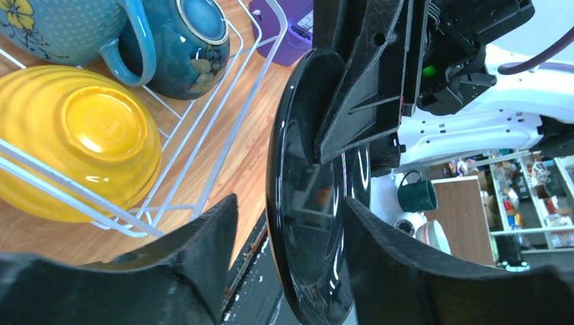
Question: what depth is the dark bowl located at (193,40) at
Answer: 27.0 cm

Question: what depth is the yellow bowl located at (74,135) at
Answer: 18.8 cm

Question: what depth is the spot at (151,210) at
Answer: 28.4 cm

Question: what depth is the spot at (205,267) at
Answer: 9.0 cm

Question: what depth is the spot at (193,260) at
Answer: 7.8 cm

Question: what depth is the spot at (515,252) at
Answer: 349.7 cm

